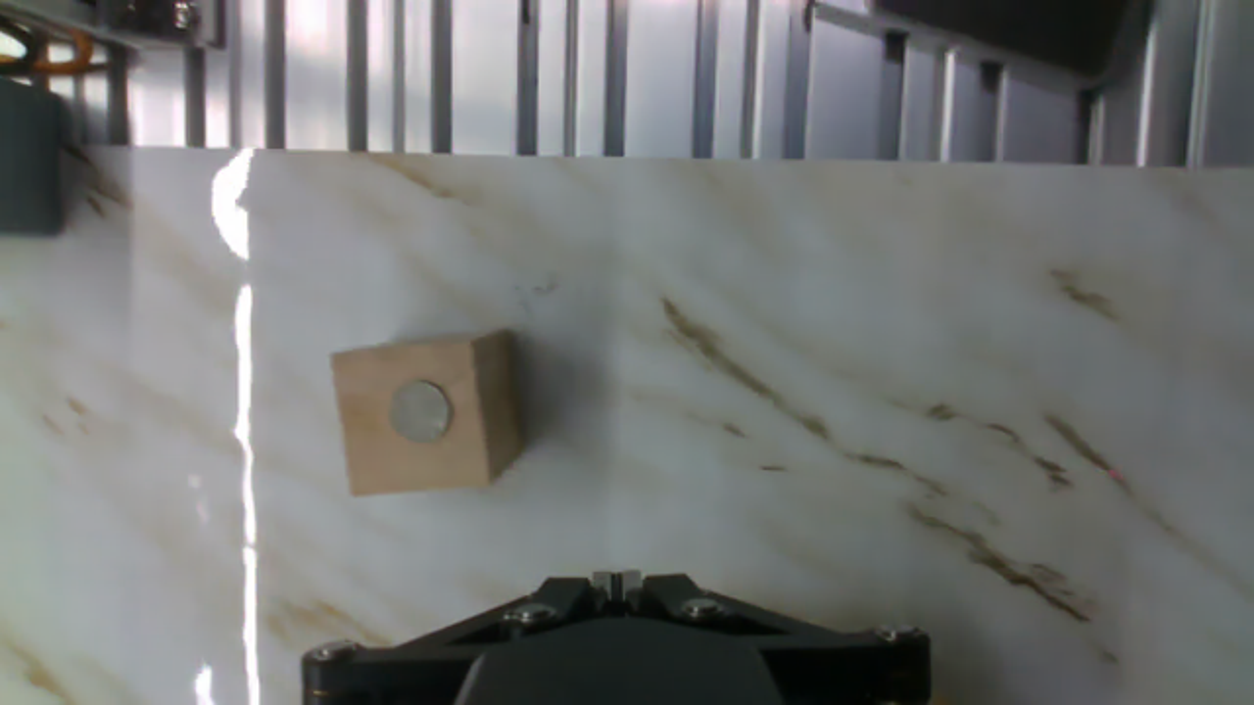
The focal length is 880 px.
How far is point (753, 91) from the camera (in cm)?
39.0
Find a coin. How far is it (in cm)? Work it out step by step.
Position in the image: (420, 410)
Edges: (390, 411), (451, 411)
Apparent size = 451 - 390 = 61 px
Physical size ≈ 2.5 cm
Distance from the camera = focal length * physical size / apparent size = 880 * 2.5 / 61 = 36.1 cm
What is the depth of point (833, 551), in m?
0.399
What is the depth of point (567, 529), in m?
0.414
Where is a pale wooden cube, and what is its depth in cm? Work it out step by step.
Position in the image: (481, 423)
Edges: (341, 424), (519, 404)
Apparent size = sqrt((519 - 341)^2 + (424 - 404)^2) = 179 px
Physical size ≈ 7.7 cm
Distance from the camera = focal length * physical size / apparent size = 880 * 7.7 / 179 = 37.9 cm
